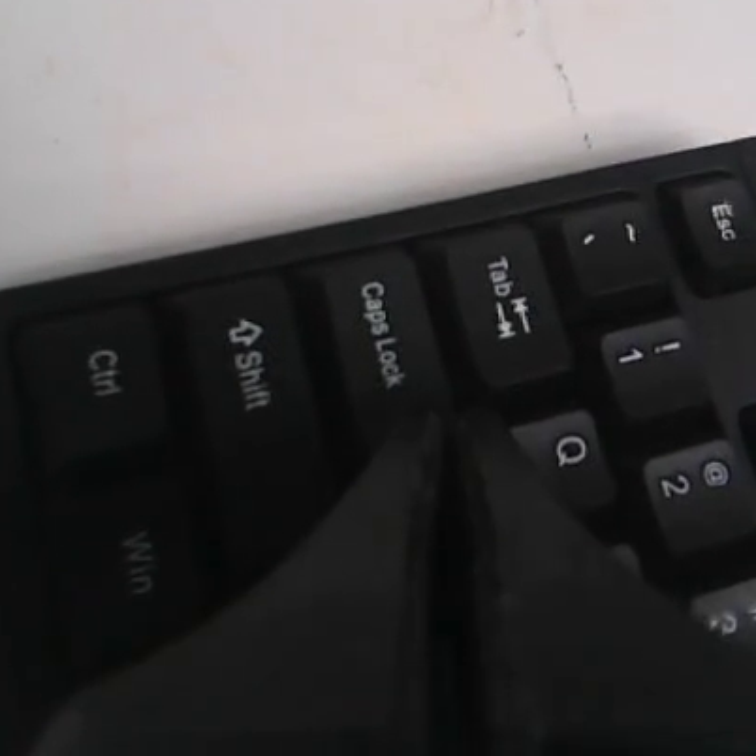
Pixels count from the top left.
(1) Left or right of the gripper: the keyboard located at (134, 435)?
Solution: Left.
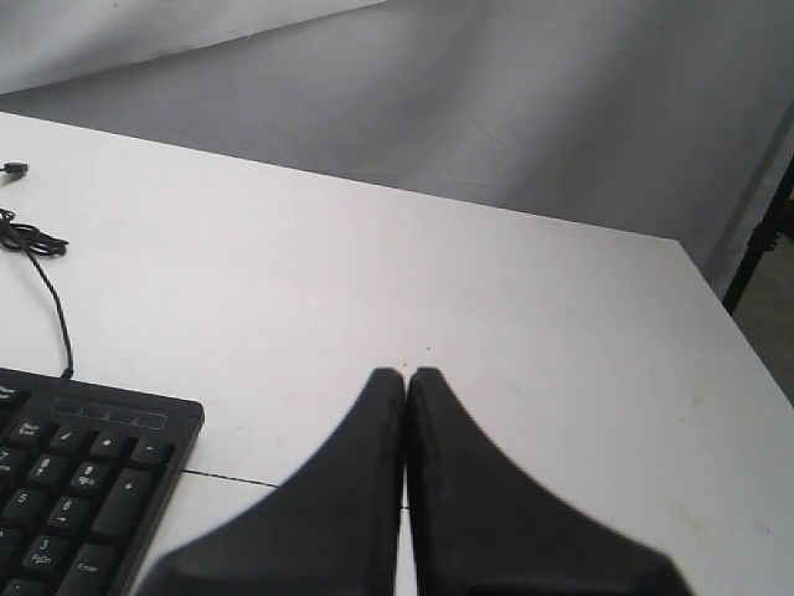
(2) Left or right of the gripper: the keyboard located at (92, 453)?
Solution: Left.
